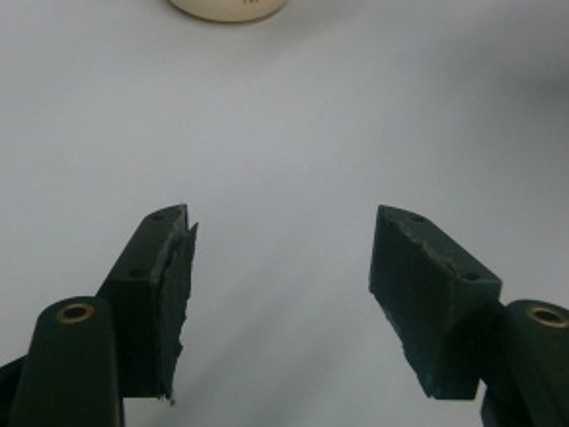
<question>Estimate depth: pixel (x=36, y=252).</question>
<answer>0.186 meters.</answer>
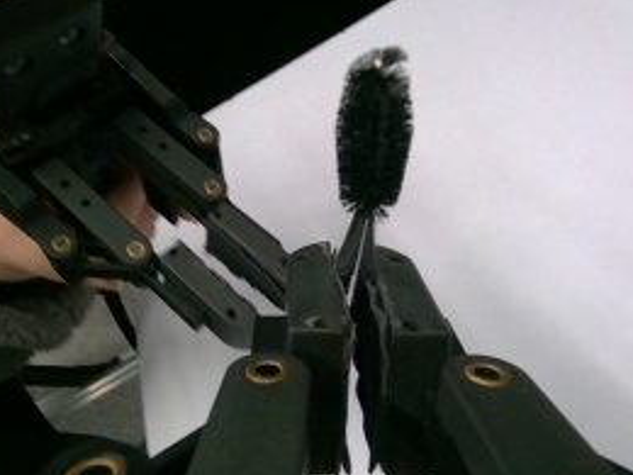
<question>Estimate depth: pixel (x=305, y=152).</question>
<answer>0.388 meters.</answer>
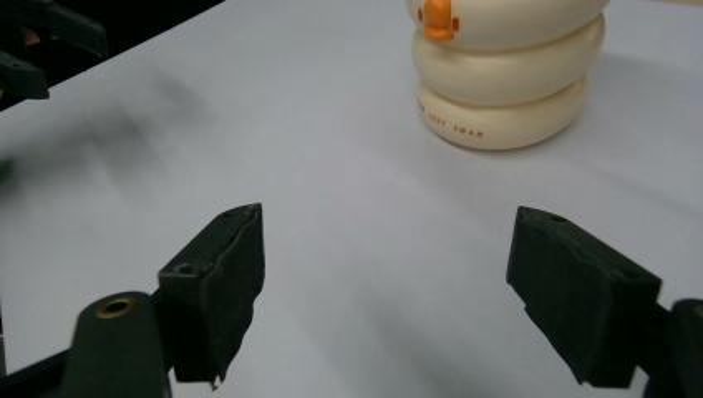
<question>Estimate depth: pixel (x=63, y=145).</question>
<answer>0.362 meters.</answer>
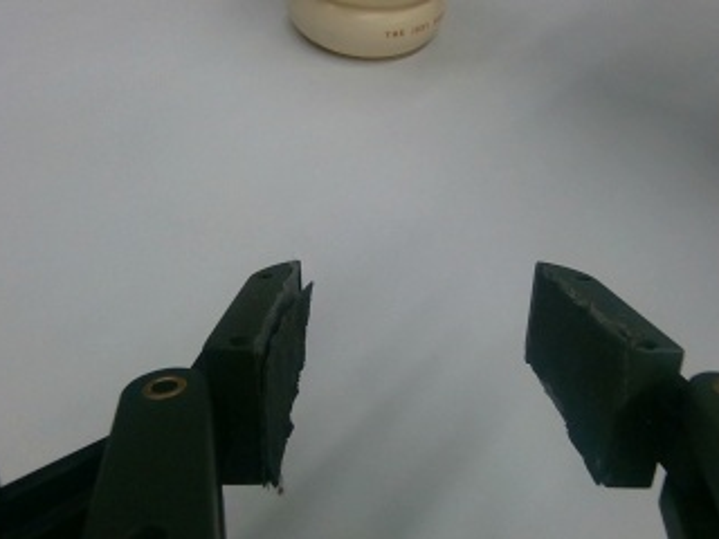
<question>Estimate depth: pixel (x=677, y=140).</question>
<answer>0.291 meters.</answer>
